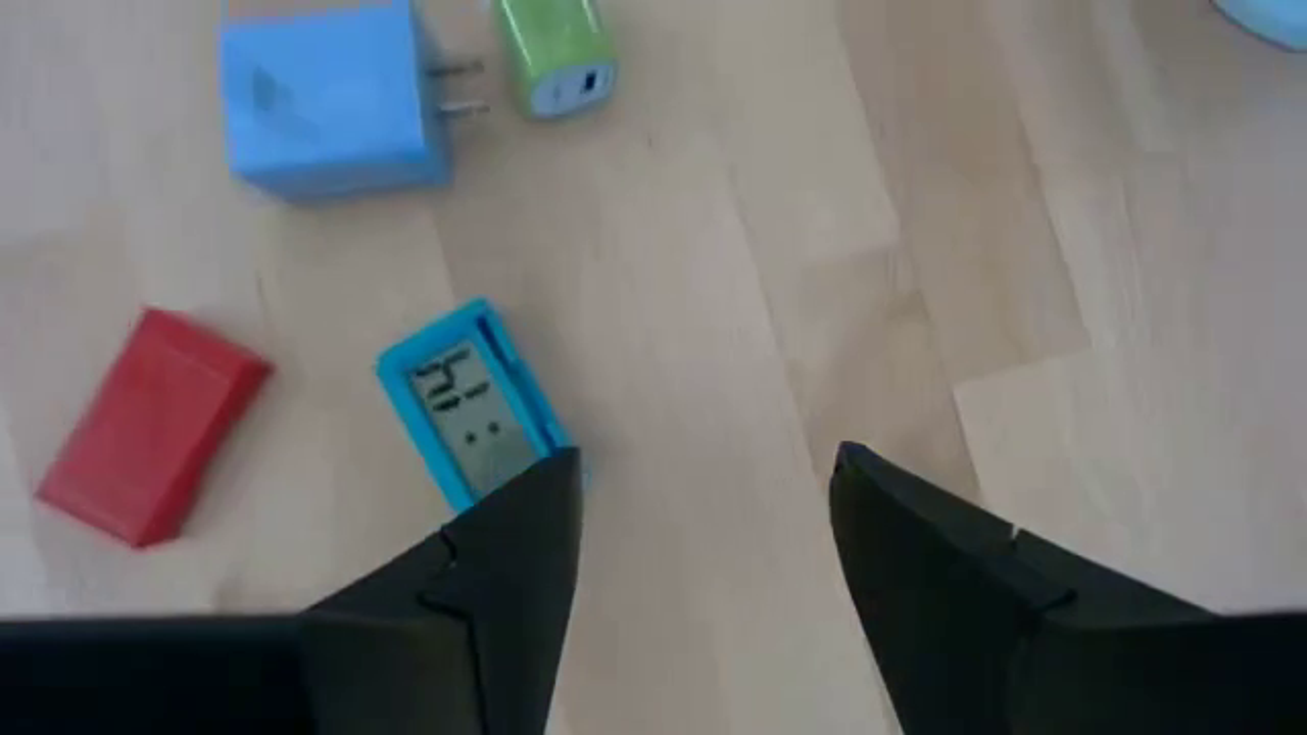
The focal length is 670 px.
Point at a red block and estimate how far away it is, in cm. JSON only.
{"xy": [150, 427], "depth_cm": 18.7}
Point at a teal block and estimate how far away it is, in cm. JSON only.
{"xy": [472, 427], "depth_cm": 19.2}
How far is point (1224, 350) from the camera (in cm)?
20.5
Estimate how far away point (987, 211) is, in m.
0.208
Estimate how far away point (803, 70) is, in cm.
21.1
